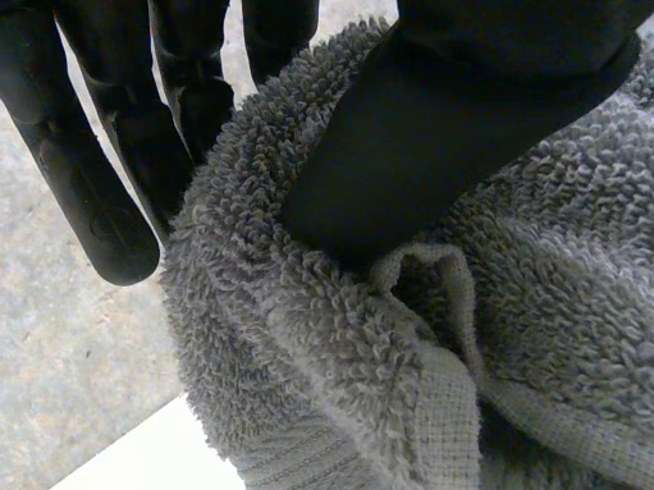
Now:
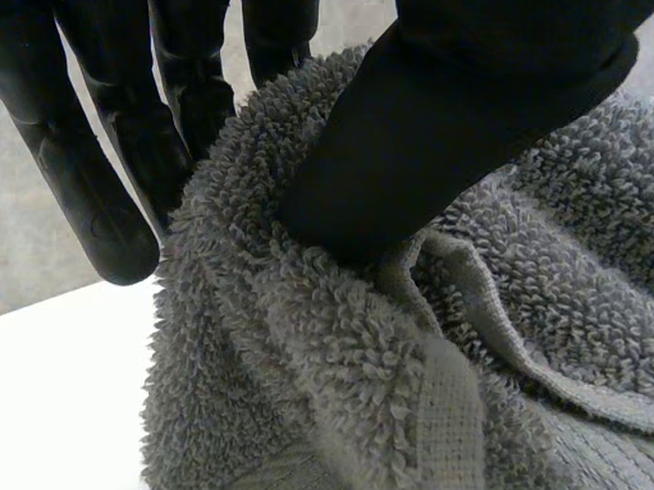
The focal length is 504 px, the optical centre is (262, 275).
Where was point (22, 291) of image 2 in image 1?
out of view
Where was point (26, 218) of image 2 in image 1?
out of view
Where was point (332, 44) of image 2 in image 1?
hidden
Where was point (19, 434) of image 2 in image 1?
out of view
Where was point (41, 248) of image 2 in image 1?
out of view
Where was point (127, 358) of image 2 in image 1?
out of view
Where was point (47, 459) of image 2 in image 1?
out of view
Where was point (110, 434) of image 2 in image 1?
out of view
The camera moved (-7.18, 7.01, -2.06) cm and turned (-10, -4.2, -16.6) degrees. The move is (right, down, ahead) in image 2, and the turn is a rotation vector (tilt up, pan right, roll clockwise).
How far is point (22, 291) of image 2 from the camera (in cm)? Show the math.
In image 1: out of view, so can't triangulate
Depth ≈ 58.4 cm
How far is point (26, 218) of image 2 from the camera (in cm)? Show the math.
In image 1: out of view, so can't triangulate
Depth ≈ 56.1 cm
